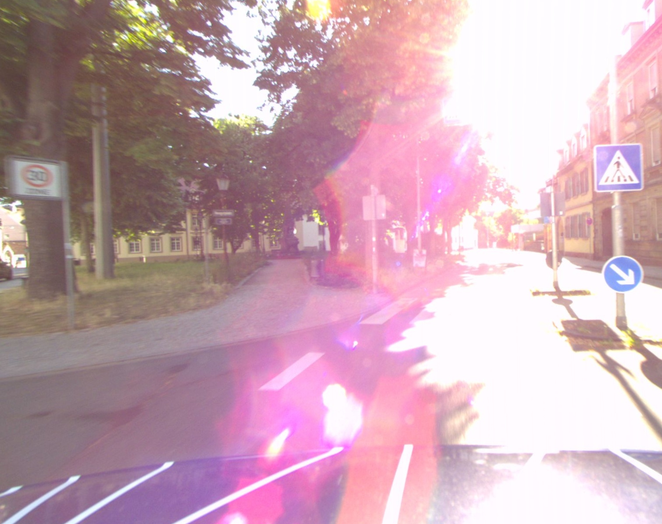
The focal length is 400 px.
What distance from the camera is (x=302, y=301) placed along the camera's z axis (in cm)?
1163

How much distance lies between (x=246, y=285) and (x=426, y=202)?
47.2 feet

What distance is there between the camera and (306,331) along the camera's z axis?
326 inches

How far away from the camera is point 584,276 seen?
15.0m

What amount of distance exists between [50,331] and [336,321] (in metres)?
5.18

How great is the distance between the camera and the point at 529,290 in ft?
37.2

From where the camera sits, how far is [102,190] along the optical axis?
54.8 ft

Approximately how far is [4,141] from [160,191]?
417 inches

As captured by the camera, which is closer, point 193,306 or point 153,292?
point 193,306

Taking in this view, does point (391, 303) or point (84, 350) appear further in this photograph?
point (391, 303)

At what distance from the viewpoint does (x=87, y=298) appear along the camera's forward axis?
11.2 metres

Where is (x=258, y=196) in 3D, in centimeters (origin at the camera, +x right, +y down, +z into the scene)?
(-734, -721, 4606)

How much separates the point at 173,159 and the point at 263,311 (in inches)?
178

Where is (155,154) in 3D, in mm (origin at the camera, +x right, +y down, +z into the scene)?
(-3972, -2558, 10356)

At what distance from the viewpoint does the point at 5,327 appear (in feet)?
28.3

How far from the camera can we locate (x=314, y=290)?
13.6 metres

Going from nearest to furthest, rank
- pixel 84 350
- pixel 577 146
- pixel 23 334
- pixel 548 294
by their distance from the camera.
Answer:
pixel 84 350, pixel 23 334, pixel 548 294, pixel 577 146

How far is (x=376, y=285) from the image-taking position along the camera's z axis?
12.2 metres

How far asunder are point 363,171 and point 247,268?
795 cm

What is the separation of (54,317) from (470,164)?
21.0 metres

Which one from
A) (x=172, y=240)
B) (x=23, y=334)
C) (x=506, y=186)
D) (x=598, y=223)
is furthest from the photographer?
(x=172, y=240)

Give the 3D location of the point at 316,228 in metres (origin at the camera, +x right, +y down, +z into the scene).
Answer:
(-1.48, -5.42, 65.57)

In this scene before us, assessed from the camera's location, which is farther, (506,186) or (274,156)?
(506,186)
